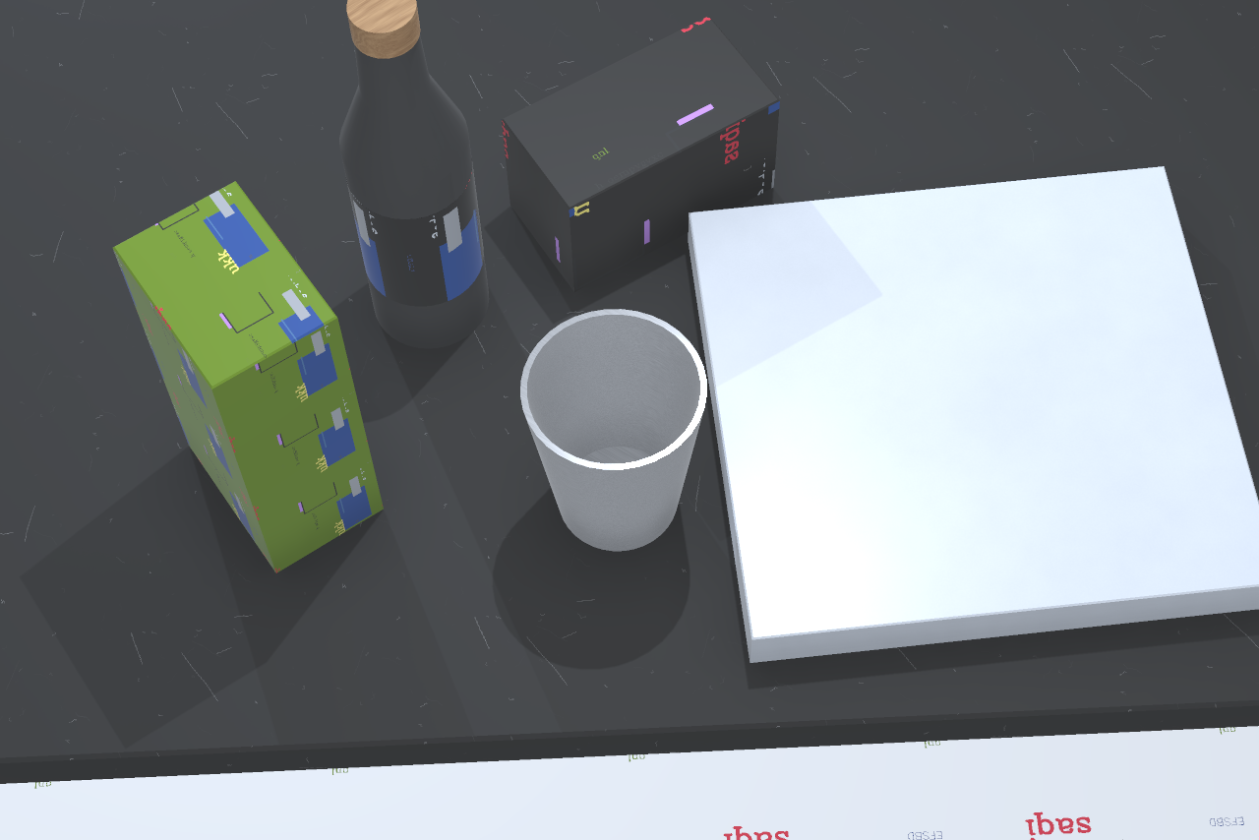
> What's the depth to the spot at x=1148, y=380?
108.3 cm
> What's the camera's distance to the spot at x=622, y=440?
109.2 cm
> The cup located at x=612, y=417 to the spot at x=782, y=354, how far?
9.1 cm
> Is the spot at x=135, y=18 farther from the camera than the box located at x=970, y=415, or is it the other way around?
The spot at x=135, y=18
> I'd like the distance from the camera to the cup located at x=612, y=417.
107.7 cm
